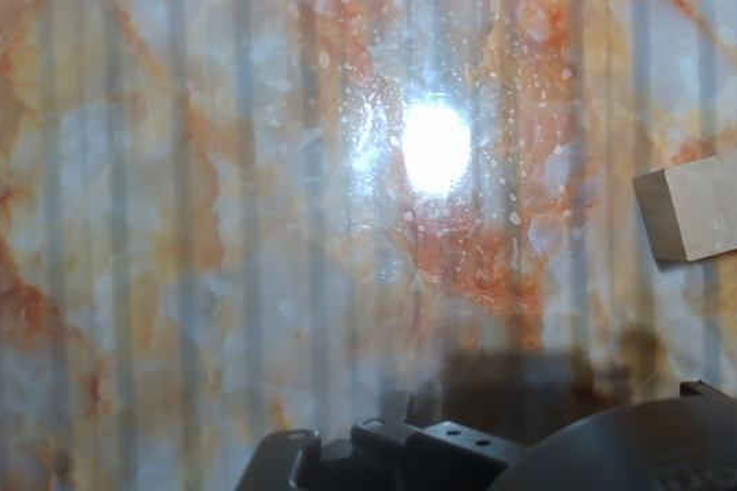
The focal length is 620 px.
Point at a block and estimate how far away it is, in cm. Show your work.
Pixel: (706, 198)
Opposite edges: (696, 162), (720, 253)
Size in the image = √((720 - 696)² + (253 - 162)²) = 94 px
Real size ≈ 5.6 cm
Depth = focal length × real size / size in the image = 620 × 5.6 / 94 = 36.9 cm
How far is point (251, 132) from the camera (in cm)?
42.8
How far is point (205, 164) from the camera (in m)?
0.43
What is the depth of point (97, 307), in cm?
43.0
